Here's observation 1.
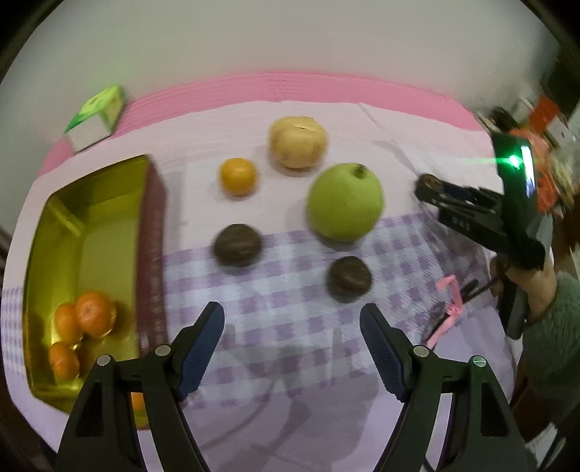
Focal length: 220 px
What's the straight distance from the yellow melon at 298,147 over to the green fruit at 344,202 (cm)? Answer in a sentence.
The estimated distance from the green fruit at 344,202 to the yellow melon at 298,147 is 8.0 centimetres.

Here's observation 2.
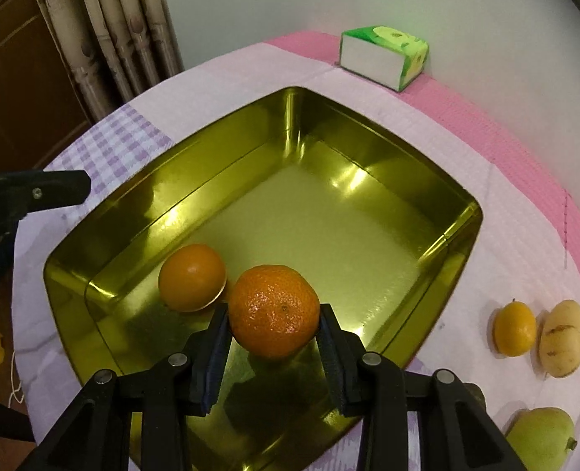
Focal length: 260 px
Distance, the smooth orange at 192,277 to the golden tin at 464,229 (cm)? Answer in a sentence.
The real-world distance between the smooth orange at 192,277 and the golden tin at 464,229 is approximately 17.0 centimetres.

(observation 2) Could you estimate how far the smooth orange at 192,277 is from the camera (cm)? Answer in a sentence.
From where the picture was taken, the smooth orange at 192,277 is about 12.4 centimetres away.

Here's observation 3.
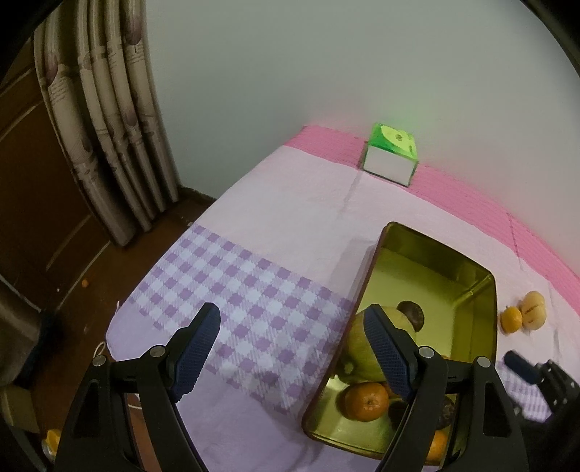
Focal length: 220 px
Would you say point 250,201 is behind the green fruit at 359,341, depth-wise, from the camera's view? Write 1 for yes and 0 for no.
1

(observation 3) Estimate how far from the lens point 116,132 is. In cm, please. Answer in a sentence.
The camera depth at point 116,132 is 55.7 centimetres.

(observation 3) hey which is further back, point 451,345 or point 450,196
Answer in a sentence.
Comparing point 451,345 with point 450,196, the object at greater depth is point 450,196.

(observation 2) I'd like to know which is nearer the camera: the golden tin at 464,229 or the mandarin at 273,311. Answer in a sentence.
In the comparison between the golden tin at 464,229 and the mandarin at 273,311, the closer to the camera is the mandarin.

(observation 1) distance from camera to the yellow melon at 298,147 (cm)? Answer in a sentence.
The yellow melon at 298,147 is at a depth of 20.0 centimetres.

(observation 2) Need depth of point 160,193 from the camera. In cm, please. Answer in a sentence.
The distance between the lens and point 160,193 is 16.1 centimetres.

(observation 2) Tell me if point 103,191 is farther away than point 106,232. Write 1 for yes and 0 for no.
1

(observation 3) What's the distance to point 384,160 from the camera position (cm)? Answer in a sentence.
The range from the camera to point 384,160 is 35.0 centimetres.

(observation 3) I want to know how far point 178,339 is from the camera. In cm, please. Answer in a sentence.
In camera coordinates, point 178,339 has a depth of 7.5 centimetres.

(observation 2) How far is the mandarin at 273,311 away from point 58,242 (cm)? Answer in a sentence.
The mandarin at 273,311 and point 58,242 sit about 22.0 centimetres from each other.

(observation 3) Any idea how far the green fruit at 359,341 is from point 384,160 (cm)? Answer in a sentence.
The distance of the green fruit at 359,341 from point 384,160 is about 31.8 centimetres.

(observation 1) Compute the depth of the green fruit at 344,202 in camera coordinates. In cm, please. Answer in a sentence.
The camera depth at the green fruit at 344,202 is 16.2 centimetres.

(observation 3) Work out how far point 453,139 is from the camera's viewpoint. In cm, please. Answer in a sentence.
Seen from the camera, point 453,139 lies at a depth of 34.6 centimetres.

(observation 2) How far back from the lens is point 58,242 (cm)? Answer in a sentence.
The camera depth at point 58,242 is 16.6 centimetres.

